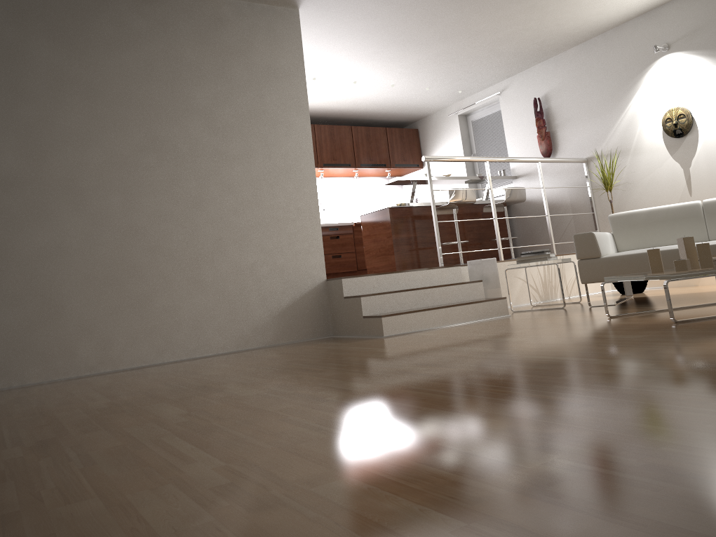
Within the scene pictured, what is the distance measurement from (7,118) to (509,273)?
447cm

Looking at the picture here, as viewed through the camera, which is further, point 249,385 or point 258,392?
point 249,385

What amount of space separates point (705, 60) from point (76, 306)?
19.0ft

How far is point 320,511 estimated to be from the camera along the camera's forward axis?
1144 mm

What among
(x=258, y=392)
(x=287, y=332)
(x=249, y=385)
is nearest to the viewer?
(x=258, y=392)

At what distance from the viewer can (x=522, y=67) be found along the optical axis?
737 centimetres

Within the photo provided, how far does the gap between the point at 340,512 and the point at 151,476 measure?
1.93 ft

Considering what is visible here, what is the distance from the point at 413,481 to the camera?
1245mm

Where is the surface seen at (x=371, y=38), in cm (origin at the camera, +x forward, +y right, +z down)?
(593, 14, -230)

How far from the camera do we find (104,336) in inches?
164

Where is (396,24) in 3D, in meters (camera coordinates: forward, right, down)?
(5.66, 0.37, -2.34)

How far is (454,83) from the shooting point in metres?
7.70

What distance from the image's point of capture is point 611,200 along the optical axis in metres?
6.06

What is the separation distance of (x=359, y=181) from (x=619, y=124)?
13.7ft

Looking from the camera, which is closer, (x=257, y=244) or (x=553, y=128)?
(x=257, y=244)

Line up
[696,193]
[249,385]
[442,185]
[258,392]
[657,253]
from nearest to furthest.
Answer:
[258,392] < [249,385] < [657,253] < [696,193] < [442,185]

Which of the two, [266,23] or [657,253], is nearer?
[657,253]

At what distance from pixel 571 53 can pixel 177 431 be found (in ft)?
21.3

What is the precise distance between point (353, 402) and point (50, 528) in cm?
106

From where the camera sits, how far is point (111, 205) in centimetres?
422

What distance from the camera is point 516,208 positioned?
25.9 feet

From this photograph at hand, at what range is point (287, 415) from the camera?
203cm

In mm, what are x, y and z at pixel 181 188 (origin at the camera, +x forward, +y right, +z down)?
(4480, -1294, -582)
